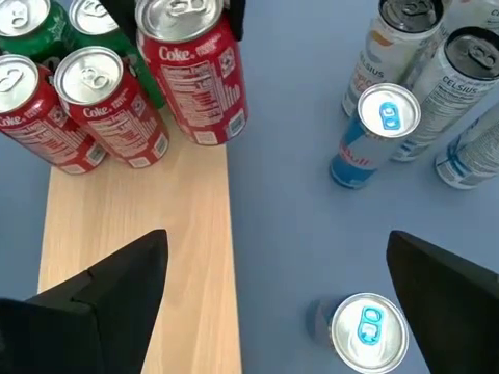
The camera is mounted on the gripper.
**Question:** Please say if the slim can at (x=469, y=65) is on the left or right of the tool.
**Answer:** right

**Question:** how much further does the gripper need to advance to be level with the slim blue-and-silver canned beverage at (x=386, y=117)
Answer in centimetres. Number only.
**Answer:** 18.6

**Question:** The slim can at (x=469, y=65) - up or down from the tool axis in the wrist image?
**Answer:** up

**Question:** Does the slim blue-and-silver canned beverage at (x=386, y=117) sit on the left-hand side of the gripper in this picture? Answer yes or no.
**Answer:** No.

